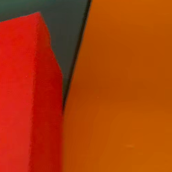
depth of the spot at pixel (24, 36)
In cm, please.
22.9 centimeters, roughly.
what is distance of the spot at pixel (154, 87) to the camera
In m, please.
Approximately 0.318 meters.
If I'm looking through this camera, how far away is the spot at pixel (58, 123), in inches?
Around 11.0 inches.
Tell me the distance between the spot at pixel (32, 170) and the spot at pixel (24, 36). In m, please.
0.120 meters or so.
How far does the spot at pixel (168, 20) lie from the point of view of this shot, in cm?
It's about 36.2 centimeters away.
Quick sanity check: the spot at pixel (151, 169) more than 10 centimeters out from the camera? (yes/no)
yes
